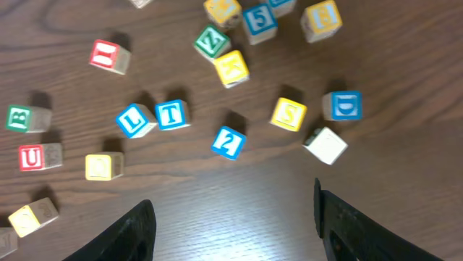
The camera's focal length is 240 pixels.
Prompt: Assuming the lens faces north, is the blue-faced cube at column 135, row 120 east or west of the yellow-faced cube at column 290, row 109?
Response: west

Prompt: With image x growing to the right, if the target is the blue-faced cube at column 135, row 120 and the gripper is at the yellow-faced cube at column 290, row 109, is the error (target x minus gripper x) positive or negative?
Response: negative

